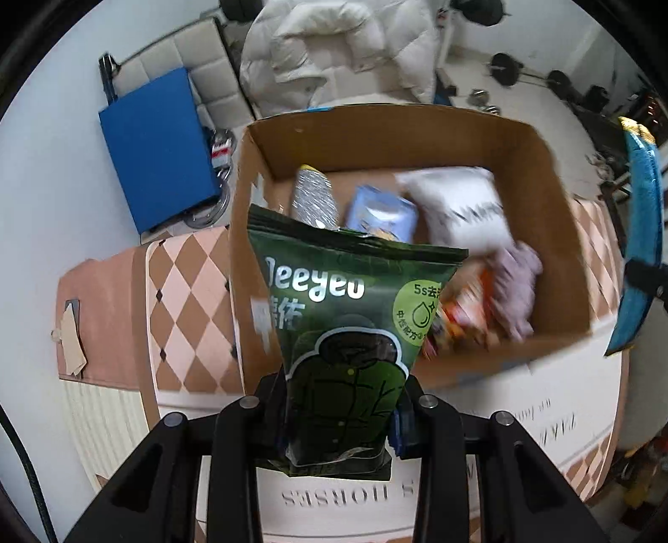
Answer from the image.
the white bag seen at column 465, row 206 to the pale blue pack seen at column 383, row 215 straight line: 4 in
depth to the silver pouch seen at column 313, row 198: 11 in
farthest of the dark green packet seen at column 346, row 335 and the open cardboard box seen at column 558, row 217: the open cardboard box
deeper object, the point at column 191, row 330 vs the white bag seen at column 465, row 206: the point at column 191, row 330
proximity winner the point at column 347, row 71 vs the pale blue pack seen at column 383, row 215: the pale blue pack seen at column 383, row 215
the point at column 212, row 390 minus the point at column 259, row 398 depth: 8 in
